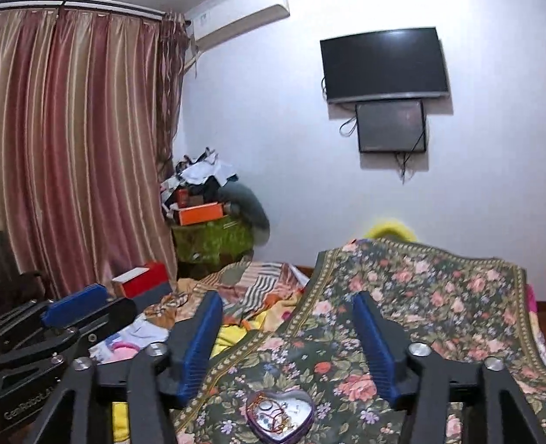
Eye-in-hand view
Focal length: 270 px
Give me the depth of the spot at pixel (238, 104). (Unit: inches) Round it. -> 73 in
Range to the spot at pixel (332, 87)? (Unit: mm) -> 1418 mm
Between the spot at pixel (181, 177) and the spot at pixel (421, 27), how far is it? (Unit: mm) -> 1782 mm
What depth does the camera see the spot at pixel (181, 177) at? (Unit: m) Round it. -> 1.74 m
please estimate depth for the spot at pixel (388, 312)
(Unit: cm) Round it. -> 64 cm
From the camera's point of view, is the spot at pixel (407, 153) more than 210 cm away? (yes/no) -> no
